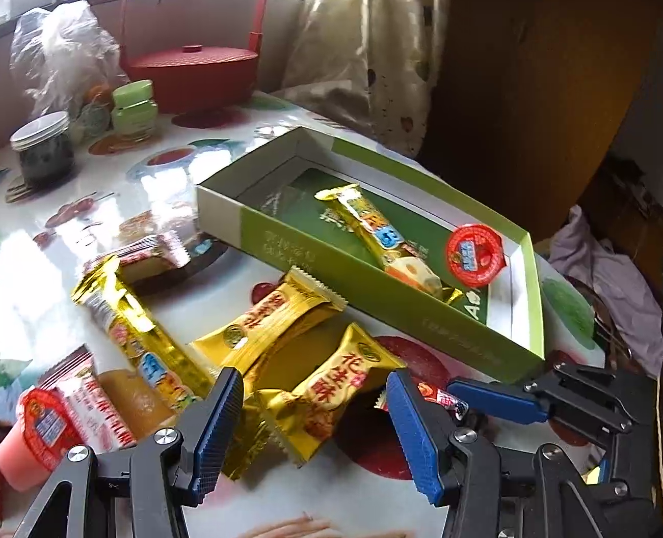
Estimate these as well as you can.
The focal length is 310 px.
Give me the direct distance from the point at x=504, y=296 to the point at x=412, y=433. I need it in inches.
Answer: 7.5 in.
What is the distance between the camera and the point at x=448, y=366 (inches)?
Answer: 7.0 in.
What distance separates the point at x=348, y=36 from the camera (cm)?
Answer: 62.0 cm.
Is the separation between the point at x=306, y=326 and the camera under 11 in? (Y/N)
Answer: Y.
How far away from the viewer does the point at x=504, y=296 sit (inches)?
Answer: 9.1 in.
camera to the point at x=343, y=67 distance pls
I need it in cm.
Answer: 66.2 cm.
